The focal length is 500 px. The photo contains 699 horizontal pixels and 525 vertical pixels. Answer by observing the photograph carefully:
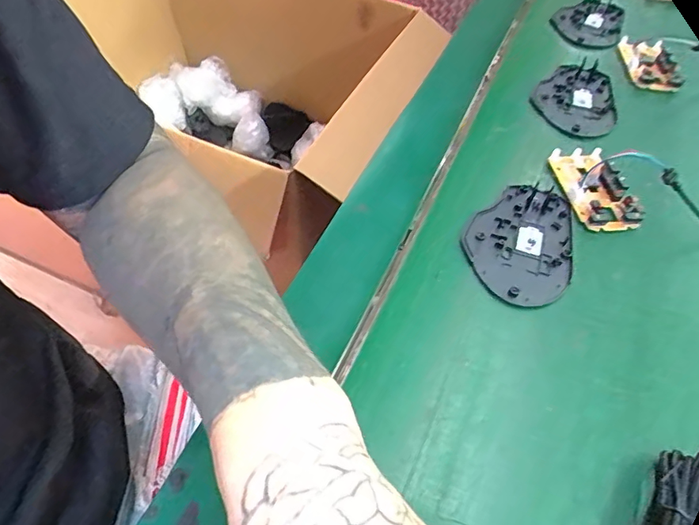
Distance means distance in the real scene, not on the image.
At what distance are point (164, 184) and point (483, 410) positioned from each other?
0.21 meters

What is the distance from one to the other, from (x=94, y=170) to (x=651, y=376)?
33.6 centimetres

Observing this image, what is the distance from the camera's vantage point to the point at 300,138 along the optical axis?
94.8 centimetres

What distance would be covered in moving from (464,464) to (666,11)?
2.131ft

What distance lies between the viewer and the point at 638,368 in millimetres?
300

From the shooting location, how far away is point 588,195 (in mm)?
380

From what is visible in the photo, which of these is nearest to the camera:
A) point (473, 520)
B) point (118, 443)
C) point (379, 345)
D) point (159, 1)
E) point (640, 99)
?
point (473, 520)

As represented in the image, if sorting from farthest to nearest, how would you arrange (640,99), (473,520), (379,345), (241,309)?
(640,99) > (379,345) > (473,520) > (241,309)

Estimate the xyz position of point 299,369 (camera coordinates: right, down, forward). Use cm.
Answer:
(-1.9, 4.1, 19.2)

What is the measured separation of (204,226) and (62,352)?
0.665 ft

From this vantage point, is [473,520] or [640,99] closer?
[473,520]

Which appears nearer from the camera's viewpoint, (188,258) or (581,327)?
(188,258)

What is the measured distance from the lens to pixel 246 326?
20.5cm

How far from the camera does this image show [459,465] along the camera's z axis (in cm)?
25.9

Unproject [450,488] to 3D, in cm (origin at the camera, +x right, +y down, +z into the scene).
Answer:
(5.1, 11.4, 25.1)

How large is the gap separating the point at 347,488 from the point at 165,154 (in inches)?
8.44

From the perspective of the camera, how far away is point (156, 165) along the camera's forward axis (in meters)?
0.28

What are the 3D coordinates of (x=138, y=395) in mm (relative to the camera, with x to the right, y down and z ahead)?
(-172, 108, 406)

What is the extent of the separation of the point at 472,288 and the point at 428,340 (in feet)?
0.17

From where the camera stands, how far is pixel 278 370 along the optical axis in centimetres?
18.7

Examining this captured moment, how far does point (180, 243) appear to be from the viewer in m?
0.24

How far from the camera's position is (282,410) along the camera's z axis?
0.17 m
